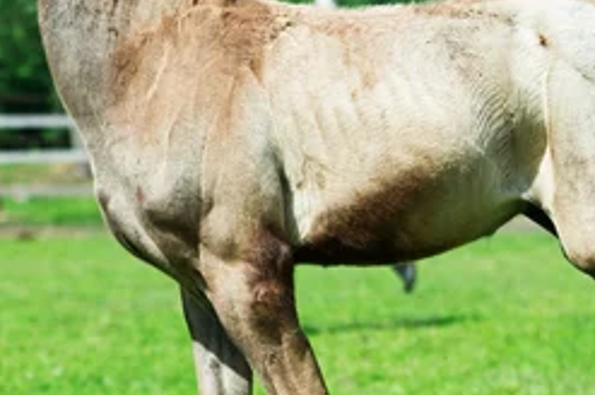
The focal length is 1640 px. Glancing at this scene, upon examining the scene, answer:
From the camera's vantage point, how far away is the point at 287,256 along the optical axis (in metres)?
4.78

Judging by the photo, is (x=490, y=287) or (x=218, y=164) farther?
(x=490, y=287)

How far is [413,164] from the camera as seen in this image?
186 inches

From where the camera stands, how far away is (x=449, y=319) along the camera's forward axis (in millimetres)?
12966

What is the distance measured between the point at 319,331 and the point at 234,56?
7687mm

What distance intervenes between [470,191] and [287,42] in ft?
2.41

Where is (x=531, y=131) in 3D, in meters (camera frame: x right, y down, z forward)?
(0.67, -0.19, 4.76)

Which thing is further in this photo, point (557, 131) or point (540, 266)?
point (540, 266)

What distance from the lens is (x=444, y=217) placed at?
4.80m

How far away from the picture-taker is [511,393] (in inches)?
378

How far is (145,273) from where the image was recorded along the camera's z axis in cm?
1820

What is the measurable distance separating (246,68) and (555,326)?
7743 mm

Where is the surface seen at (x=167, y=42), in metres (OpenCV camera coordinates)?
(-0.40, -0.48, 5.10)

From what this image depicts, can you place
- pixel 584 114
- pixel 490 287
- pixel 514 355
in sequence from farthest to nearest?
pixel 490 287
pixel 514 355
pixel 584 114

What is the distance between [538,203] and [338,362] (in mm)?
6224

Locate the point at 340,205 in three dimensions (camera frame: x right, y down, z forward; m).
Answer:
(0.13, 0.02, 4.77)

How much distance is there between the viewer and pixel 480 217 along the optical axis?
4.84 meters

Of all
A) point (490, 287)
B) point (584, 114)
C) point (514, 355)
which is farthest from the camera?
point (490, 287)

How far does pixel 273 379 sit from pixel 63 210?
23.7 m

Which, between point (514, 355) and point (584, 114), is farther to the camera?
point (514, 355)

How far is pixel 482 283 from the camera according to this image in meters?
16.0

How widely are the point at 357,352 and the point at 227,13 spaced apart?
6.37m

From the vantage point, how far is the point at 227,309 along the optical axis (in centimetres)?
472
